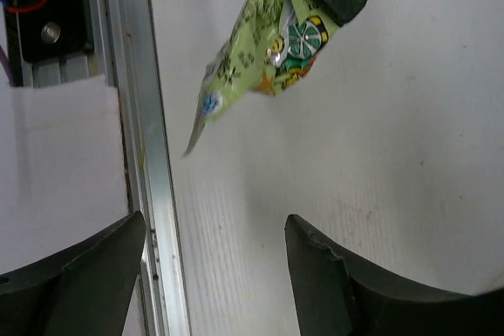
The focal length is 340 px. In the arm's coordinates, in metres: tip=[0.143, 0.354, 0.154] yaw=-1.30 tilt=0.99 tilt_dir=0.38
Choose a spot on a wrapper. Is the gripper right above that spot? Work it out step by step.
Wrapper: pixel (263, 52)
Going straight down, the gripper lands at: (248, 219)
Offset right in the picture: about 0.023 m
Offset up in the picture: about 0.065 m
Picture right, in the arm's axes = (cos(yaw), sin(yaw)) = (cos(-1.30), sin(-1.30)) = (0.267, -0.964)
Picture up, in the arm's axes = (-sin(yaw), cos(yaw)) = (0.964, 0.267)
Move = offset right * picture right + offset up * picture up = 0.023 * (0.267, -0.964) + 0.065 * (0.964, 0.267) = (0.069, -0.005) m
Target = tip + move = (0.143, 0.354) + (0.069, -0.005) = (0.212, 0.349) m
Length of the move = sqrt(0.069^2 + (-0.005)^2) = 0.069 m
Lined up (within 0.02 m)? 0.069 >= 0.02, so no
